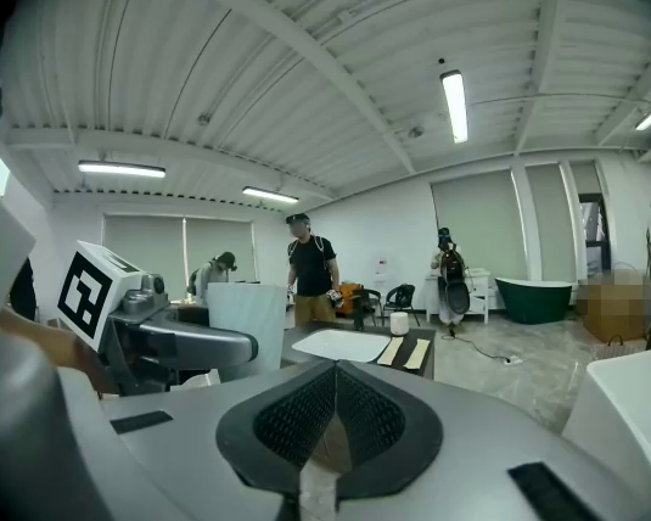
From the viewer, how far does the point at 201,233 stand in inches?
149.92

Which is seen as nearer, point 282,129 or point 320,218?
point 282,129

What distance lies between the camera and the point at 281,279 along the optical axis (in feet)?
16.696

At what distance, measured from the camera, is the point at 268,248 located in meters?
4.947

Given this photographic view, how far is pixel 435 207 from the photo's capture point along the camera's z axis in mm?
3011

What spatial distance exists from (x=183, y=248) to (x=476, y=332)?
5485 mm

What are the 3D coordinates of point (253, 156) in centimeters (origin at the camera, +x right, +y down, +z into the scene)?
(-108.8, -155.0, 249.5)

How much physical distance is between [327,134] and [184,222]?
347.8 centimetres

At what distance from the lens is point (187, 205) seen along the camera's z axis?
342.9cm

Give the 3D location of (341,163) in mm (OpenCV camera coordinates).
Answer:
(252, -1678, 2980)

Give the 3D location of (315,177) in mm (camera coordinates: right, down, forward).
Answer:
(-204, -1606, 3396)

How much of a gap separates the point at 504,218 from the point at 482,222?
39.6 centimetres

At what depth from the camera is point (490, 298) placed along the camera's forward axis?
2324 millimetres

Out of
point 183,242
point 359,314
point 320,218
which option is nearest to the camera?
point 359,314

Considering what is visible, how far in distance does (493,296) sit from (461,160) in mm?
2378

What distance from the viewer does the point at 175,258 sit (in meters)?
3.391

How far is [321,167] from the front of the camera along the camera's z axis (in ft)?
10.008

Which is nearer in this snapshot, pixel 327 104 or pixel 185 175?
pixel 327 104

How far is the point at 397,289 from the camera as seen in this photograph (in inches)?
113.30

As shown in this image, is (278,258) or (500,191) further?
(278,258)

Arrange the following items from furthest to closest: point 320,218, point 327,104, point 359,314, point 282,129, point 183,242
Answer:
point 320,218 > point 183,242 > point 282,129 > point 327,104 > point 359,314

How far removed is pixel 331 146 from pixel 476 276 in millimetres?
2879

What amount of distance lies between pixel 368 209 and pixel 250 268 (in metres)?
3.228
